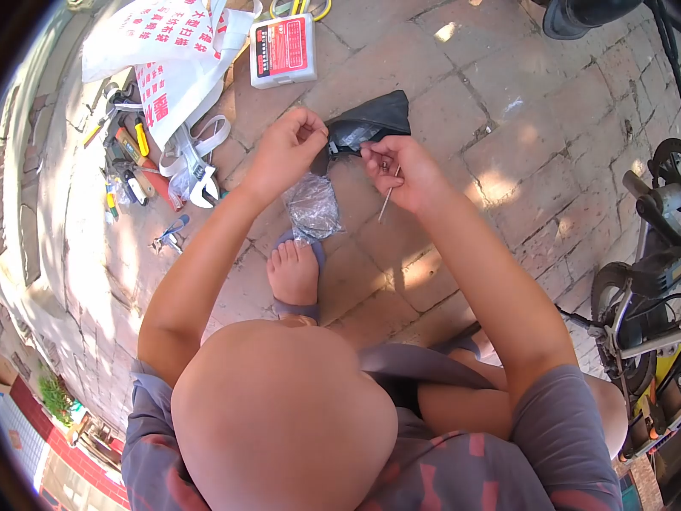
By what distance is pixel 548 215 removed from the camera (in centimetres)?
41.6

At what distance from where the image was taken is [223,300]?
1.828 ft

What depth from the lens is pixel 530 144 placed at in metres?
0.360

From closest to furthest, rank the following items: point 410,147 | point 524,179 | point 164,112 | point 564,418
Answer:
point 564,418
point 410,147
point 164,112
point 524,179

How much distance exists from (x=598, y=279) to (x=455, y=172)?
54.4cm

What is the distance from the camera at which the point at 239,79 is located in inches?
13.54

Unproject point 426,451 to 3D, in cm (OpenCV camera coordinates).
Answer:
(6.7, 16.2, 16.2)

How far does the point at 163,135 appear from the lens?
0.320 metres

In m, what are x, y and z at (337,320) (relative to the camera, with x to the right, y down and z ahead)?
(-0.007, 0.143, 0.560)

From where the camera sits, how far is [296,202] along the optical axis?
418 millimetres

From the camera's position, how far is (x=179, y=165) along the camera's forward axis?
1.248 ft

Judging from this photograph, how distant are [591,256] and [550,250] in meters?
0.188

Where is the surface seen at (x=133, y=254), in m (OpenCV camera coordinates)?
(-0.549, -0.008, 0.529)

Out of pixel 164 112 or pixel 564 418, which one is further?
pixel 164 112

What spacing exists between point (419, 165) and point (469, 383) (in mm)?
332

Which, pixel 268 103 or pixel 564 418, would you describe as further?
pixel 268 103

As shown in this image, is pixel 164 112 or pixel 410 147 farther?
pixel 164 112

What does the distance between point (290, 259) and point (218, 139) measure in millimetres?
246

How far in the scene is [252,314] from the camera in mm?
571

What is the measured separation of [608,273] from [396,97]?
0.652 metres

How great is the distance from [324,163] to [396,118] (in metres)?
0.116

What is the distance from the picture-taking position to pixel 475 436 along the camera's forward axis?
0.173m

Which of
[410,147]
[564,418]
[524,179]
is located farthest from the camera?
[524,179]
